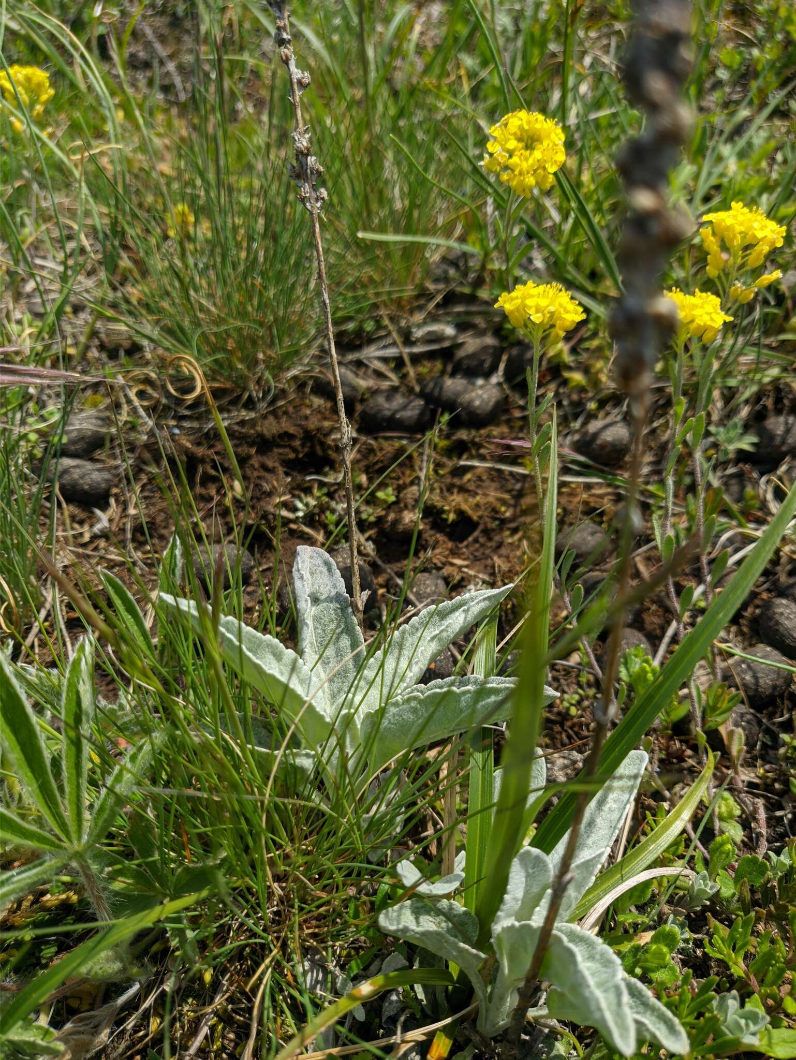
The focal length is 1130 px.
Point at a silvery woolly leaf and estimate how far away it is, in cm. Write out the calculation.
Pixel: (598, 831)
Edge pixels: (541, 922), (640, 751)
Size in pixels = sqrt((640 - 541)^2 + (922 - 751)^2) = 198 px
Physical size ≈ 3.5 cm
Distance = focal length * physical size / size in pixels = 1130 * 3.5 / 198 = 20.0 cm
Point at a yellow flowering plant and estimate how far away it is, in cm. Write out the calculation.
Pixel: (740, 247)
Edge pixels: (736, 202), (747, 301)
Size in pixels = sqrt((747 - 736)^2 + (301 - 202)^2) = 100 px
Physical size ≈ 2.1 cm
Distance = focal length * physical size / size in pixels = 1130 * 2.1 / 100 = 23.7 cm
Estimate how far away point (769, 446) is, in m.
0.300
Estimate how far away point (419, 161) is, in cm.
34.2
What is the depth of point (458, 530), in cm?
29.5
